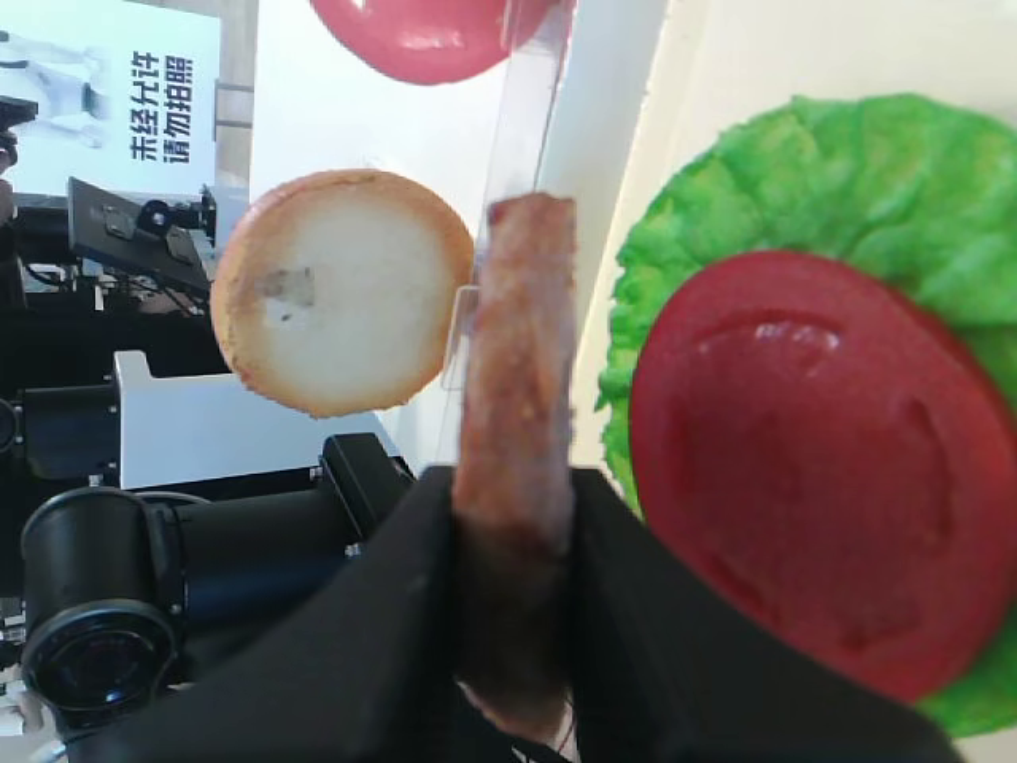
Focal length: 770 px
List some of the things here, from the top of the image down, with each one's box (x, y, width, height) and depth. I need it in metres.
- red tomato slice: [311, 0, 245, 84], 0.239 m
- white sign: [0, 0, 221, 196], 2.799 m
- clear plastic container: [435, 0, 140, 461], 0.228 m
- green lettuce leaf: [597, 94, 420, 642], 0.133 m
- round bread bun: [211, 170, 263, 248], 0.273 m
- red tomato slice: [631, 251, 386, 450], 0.140 m

